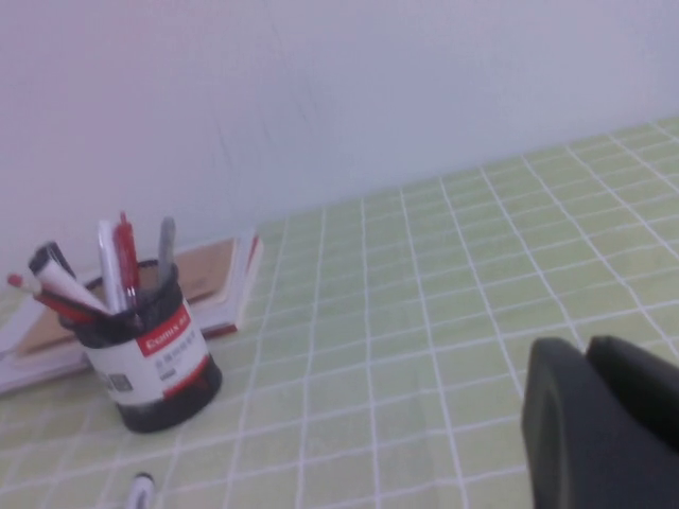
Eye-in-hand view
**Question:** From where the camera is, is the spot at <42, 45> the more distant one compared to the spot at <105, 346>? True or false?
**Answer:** true

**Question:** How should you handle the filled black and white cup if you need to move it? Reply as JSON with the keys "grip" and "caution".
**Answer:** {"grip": "hold it firmly around its sides", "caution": "keep it upright so that nothing falls out"}

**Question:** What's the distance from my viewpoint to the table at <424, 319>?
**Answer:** about 48.9 centimeters

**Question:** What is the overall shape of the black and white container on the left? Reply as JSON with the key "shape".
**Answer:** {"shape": "cylindrical"}

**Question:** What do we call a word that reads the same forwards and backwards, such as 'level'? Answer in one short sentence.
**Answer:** It is called a palindrome.

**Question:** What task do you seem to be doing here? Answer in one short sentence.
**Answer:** I seem to be tidying pens into a holder, with one still lying on the surface.

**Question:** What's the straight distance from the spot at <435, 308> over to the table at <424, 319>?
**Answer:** about 1.6 centimeters

